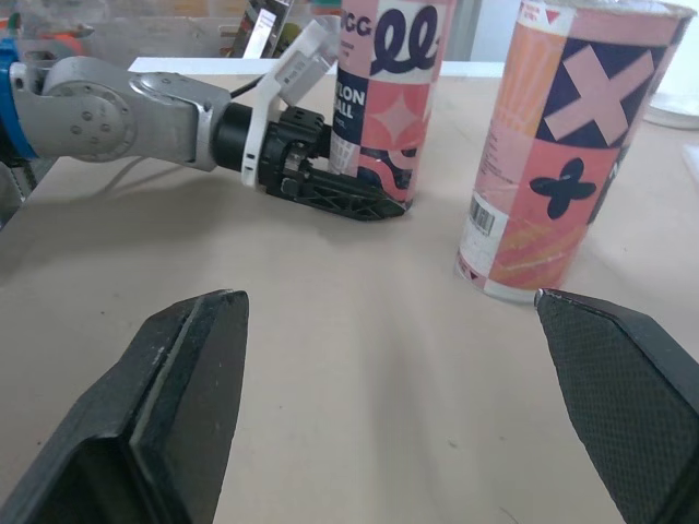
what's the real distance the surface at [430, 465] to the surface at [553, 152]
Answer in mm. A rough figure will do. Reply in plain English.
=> That's roughly 147 millimeters.
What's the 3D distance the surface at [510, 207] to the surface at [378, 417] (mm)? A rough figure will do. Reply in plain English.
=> Just about 123 millimeters.
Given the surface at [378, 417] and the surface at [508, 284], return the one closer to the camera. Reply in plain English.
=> Going with the surface at [378, 417].
